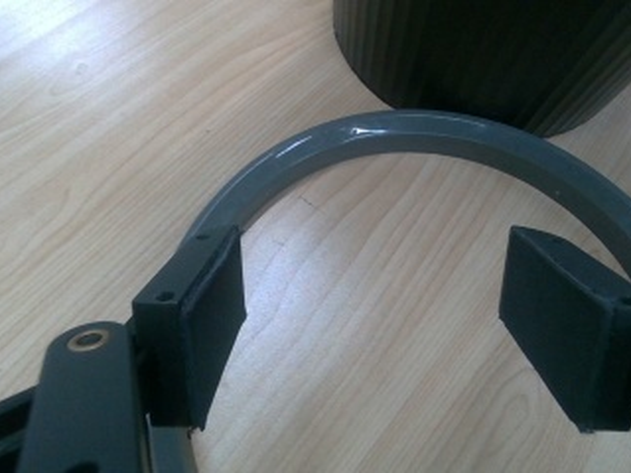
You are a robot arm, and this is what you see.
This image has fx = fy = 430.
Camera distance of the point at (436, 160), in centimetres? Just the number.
23.9

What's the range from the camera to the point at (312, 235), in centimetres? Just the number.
21.9

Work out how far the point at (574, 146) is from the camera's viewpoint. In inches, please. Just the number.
9.7

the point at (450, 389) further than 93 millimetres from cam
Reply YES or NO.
YES

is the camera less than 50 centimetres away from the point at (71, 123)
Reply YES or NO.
YES

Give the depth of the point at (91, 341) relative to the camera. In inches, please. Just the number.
2.9

